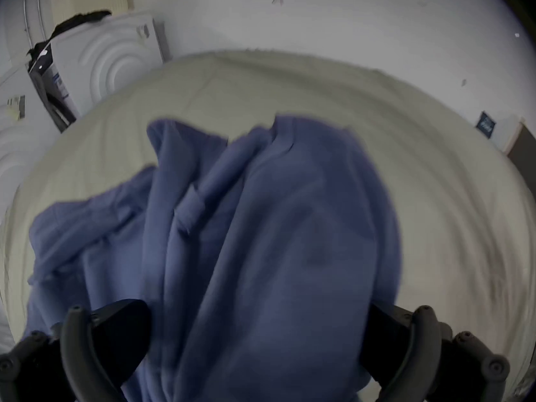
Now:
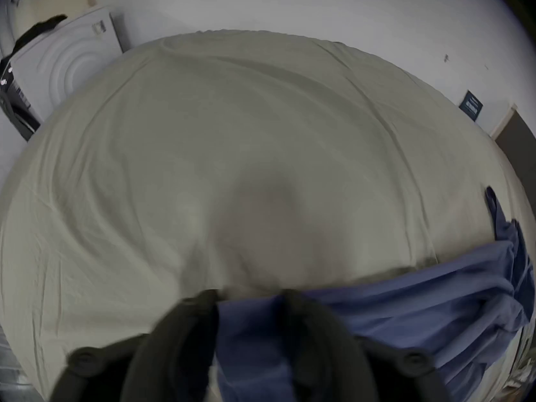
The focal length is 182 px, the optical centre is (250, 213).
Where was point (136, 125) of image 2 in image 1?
[261, 116]
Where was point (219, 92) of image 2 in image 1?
[333, 104]
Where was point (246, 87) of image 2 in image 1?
[351, 104]
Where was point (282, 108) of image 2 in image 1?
[387, 127]
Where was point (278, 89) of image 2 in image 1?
[375, 110]
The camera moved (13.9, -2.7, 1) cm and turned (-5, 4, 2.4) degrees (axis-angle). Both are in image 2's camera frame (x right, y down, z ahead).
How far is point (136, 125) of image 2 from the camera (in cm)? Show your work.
In image 1: (261, 116)
Lens distortion: too large to triangulate
Depth ≈ 18.6 cm
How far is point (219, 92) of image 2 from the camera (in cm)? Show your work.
In image 1: (333, 104)
Lens distortion: too large to triangulate
Depth ≈ 20.2 cm
